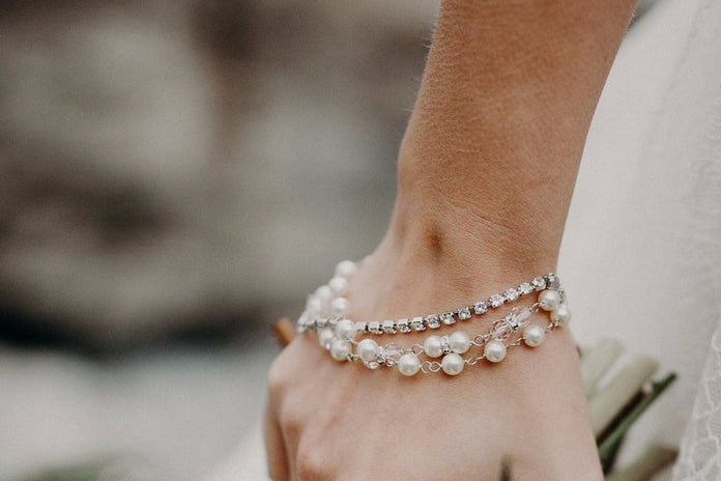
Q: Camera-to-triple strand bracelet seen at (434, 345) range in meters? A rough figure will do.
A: About 0.35 m
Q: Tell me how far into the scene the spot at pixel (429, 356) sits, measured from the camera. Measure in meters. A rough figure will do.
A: About 0.35 m
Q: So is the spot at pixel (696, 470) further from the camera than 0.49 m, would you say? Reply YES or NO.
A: NO
